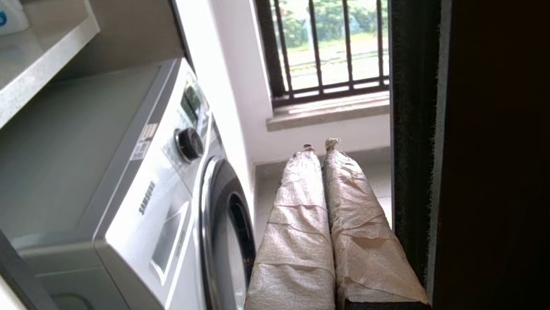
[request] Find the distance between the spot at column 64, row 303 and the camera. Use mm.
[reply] Approx. 535 millimetres
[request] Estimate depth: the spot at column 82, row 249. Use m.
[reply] Approx. 0.501 metres
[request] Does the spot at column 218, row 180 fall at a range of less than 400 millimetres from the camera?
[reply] No
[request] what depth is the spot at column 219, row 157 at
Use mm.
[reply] Approx. 974 millimetres
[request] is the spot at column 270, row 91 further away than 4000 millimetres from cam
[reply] No
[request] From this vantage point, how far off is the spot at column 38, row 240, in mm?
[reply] Approx. 525 millimetres
